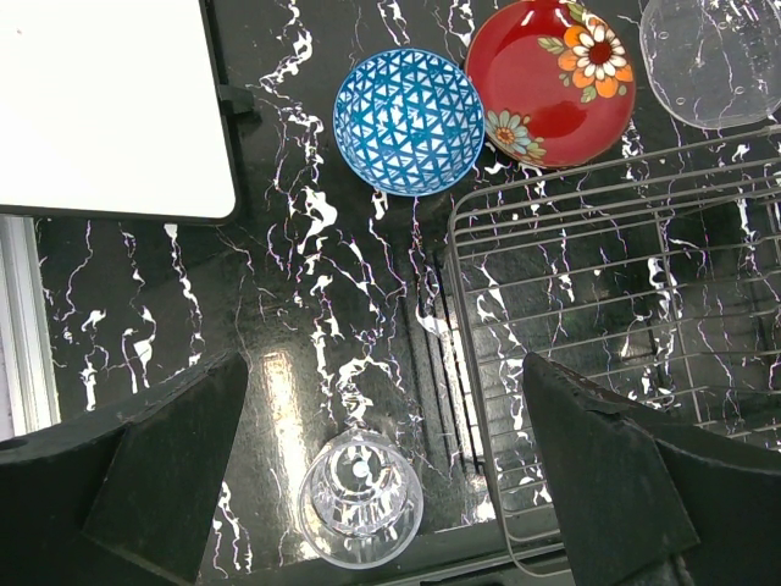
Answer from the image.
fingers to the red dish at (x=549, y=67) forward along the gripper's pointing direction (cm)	36.0
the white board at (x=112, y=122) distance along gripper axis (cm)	20.6
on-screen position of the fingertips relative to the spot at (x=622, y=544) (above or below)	above
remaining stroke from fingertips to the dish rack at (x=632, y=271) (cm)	21.9
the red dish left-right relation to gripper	right
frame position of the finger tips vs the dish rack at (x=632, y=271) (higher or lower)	lower
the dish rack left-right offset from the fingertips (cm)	22.1 to the right
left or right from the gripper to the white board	left
